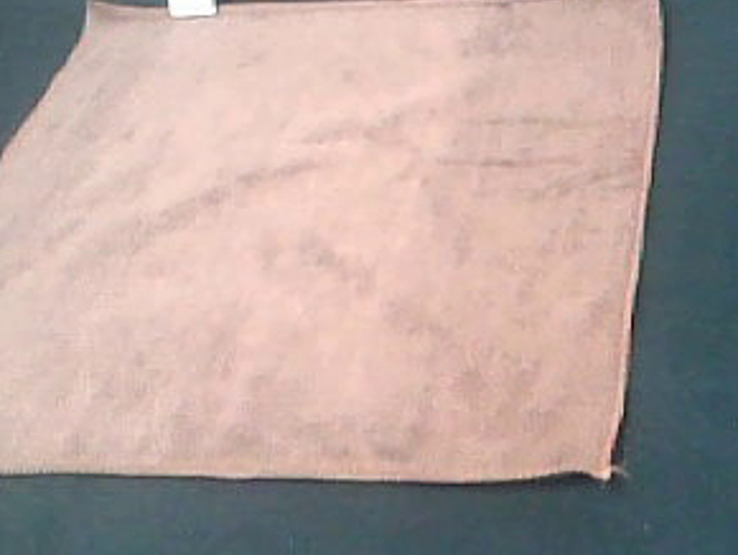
### What's nearer the camera in this picture, the surface at [510, 154] or the surface at [708, 469]?
It looks like the surface at [708, 469] is nearer.

### Where along the depth axis is the surface at [255, 238], counting from the camera in inches? No need to be exact.
Depth: 23 in.

### Need depth of the surface at [365, 240] from the camera. (Unit: inches) No need to be exact.
About 22 in.

### How far are the surface at [713, 502] and the surface at [255, 238] from each other in inches? No need to be exact.
approx 10 in

### Report the depth value at the surface at [701, 222]. (Unit: inches) No need to be exact.
21 in or so.

### Of the surface at [713, 502] and the surface at [515, 342], which has the smaller depth?
It's the surface at [713, 502].

